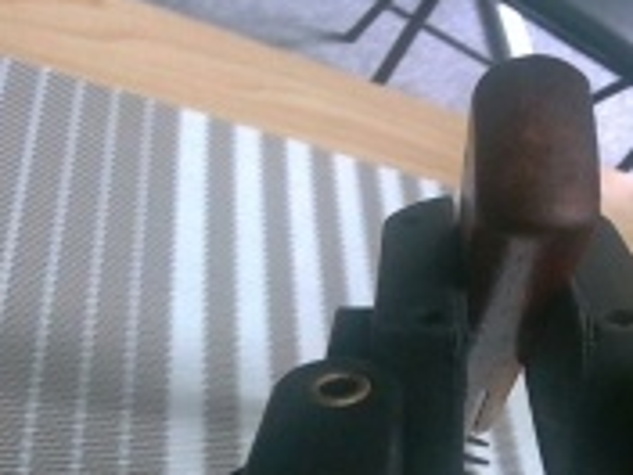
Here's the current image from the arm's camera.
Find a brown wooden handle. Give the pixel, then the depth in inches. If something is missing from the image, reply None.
(526, 163), 3 inches
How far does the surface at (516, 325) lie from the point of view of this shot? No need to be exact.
~4 inches
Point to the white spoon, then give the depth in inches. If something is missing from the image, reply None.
None
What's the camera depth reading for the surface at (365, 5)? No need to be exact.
~63 inches
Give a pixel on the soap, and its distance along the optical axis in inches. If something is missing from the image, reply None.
None
